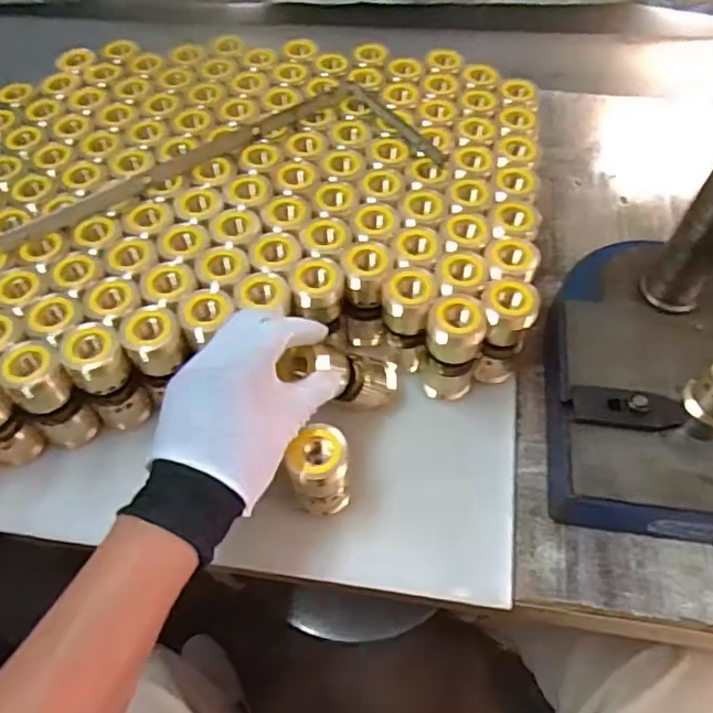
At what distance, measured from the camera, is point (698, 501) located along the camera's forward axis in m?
0.42

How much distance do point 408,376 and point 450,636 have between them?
0.74 metres

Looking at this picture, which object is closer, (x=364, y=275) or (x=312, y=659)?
(x=364, y=275)

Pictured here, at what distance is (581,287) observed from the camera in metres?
0.52

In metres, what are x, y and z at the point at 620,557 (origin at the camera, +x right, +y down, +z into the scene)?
(0.189, 0.144, 0.450)

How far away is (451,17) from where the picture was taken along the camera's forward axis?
0.74m

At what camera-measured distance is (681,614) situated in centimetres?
42.6

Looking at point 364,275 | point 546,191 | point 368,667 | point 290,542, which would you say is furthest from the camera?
point 368,667

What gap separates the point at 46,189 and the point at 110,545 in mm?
342

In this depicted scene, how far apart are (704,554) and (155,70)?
655 millimetres

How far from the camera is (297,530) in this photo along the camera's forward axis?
44.5 cm

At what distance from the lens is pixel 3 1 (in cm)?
75.8

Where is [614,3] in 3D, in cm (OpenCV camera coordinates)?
(28.2, -38.5, 68.6)

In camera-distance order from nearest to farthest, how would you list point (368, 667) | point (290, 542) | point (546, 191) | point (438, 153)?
1. point (290, 542)
2. point (438, 153)
3. point (546, 191)
4. point (368, 667)

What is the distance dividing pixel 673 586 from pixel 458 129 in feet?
1.34

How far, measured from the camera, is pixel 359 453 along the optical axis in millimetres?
480

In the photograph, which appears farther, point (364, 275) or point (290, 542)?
point (364, 275)

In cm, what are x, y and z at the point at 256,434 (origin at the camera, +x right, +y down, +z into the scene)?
(-5.9, 4.6, 37.1)

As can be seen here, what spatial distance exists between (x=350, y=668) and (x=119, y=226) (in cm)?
84.4

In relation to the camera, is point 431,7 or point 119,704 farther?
point 431,7

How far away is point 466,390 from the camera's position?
0.52 m

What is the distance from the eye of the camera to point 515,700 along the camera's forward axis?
3.502 ft

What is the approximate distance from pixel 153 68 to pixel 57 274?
28.0 cm
